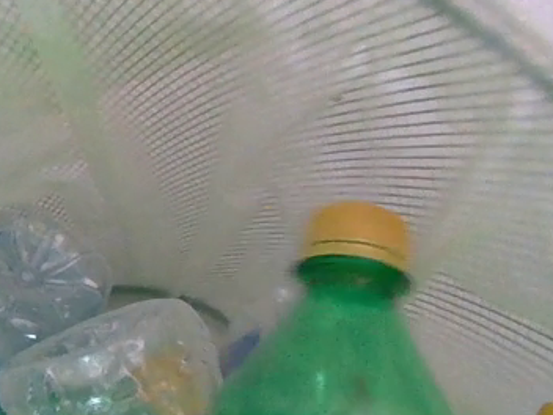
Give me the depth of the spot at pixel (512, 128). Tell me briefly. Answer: The spot at pixel (512, 128) is at a depth of 14.1 cm.
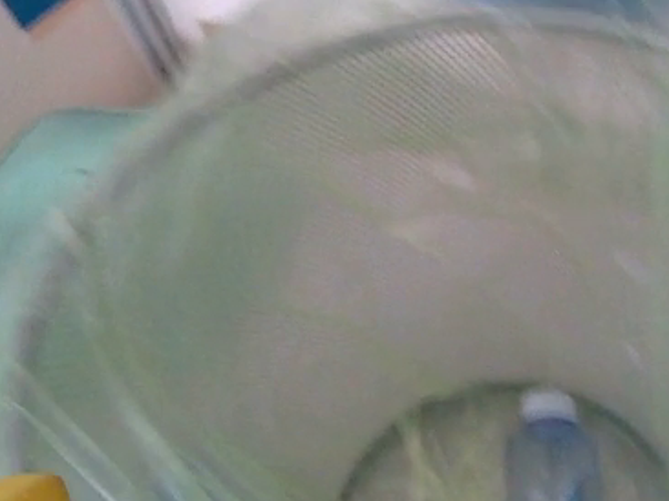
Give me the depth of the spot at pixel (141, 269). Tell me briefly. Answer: The spot at pixel (141, 269) is at a depth of 27.5 cm.
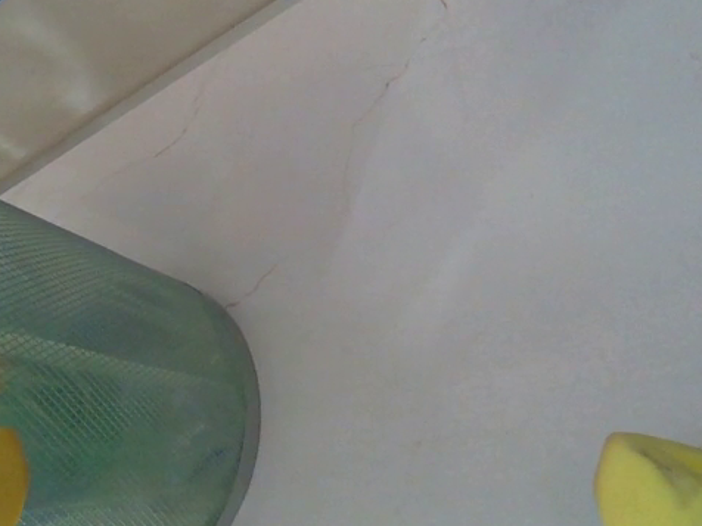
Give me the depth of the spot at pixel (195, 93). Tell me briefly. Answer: The spot at pixel (195, 93) is at a depth of 48.8 cm.
